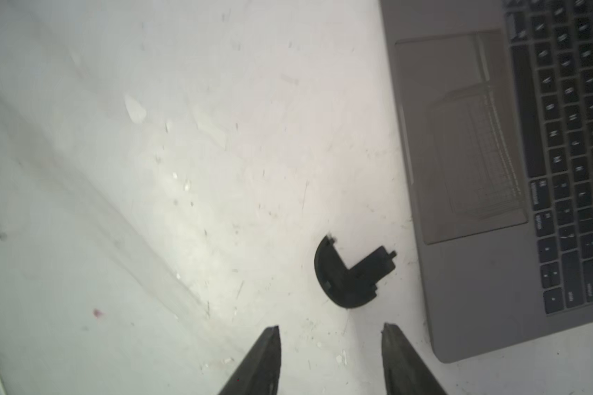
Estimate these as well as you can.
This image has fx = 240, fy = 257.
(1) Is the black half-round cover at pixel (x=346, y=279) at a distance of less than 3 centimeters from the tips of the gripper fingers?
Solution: no
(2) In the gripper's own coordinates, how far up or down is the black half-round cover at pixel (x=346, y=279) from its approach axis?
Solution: down: 3.6 centimeters
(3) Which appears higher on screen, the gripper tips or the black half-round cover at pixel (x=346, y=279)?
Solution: the black half-round cover at pixel (x=346, y=279)
